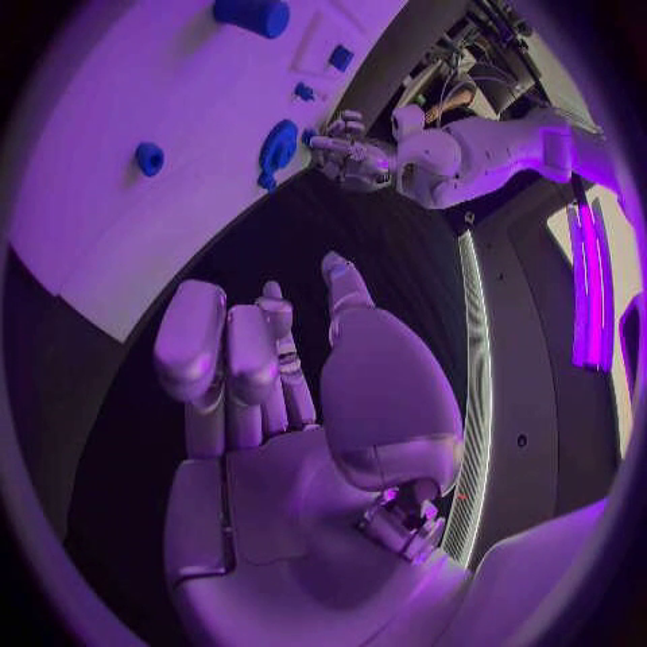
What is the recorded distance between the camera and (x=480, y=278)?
5.287ft

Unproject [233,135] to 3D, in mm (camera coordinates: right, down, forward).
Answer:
(-75, -130, 116)

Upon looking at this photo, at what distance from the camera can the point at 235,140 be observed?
0.400 ft

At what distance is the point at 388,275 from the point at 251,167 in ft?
3.057

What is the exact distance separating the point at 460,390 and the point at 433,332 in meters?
0.597

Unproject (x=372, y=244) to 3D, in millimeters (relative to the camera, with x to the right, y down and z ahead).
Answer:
(293, -346, 952)

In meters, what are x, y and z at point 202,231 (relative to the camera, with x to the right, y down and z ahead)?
(-0.132, -0.082, 0.171)

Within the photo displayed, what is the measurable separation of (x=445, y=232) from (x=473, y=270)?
0.521 m

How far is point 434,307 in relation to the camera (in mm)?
1210

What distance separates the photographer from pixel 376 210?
1.055 metres

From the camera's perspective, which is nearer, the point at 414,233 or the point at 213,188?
the point at 213,188

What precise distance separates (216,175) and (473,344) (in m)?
2.173

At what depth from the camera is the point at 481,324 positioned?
145.5cm

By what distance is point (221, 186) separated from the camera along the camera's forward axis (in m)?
0.152

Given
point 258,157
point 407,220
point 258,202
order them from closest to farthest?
point 258,157 → point 258,202 → point 407,220

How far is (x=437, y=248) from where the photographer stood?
1497 mm

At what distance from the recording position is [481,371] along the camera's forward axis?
1.300 m

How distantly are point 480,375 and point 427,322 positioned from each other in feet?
2.948

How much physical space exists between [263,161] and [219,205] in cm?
6.6

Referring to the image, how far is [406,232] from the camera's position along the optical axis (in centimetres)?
120.8

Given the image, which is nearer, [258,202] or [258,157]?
[258,157]

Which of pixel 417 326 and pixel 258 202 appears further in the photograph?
pixel 417 326

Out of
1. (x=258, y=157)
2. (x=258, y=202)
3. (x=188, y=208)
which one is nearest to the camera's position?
(x=188, y=208)
